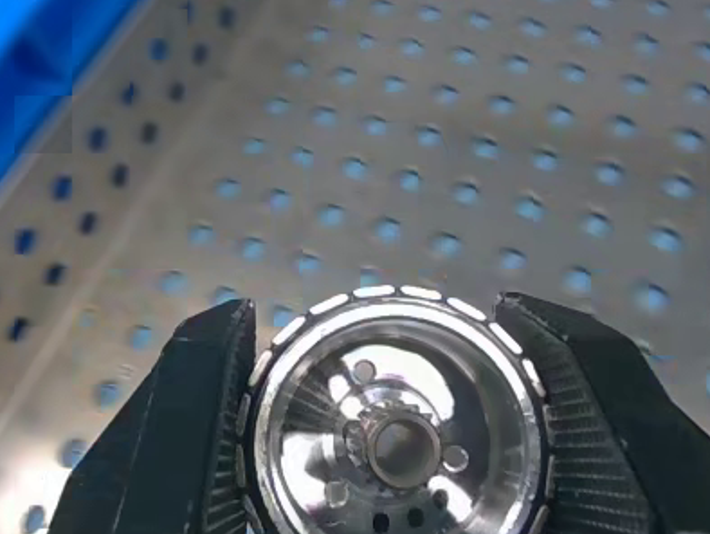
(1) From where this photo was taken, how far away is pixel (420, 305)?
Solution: 9.2 cm
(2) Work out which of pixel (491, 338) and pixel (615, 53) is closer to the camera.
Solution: Pixel (491, 338)
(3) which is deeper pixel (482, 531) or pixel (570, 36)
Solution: Pixel (570, 36)
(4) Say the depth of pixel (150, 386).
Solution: 7.7 cm
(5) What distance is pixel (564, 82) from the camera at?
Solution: 22.1 cm
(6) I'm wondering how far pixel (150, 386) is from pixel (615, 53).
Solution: 19.6 cm
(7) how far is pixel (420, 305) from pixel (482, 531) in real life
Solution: 2.7 cm
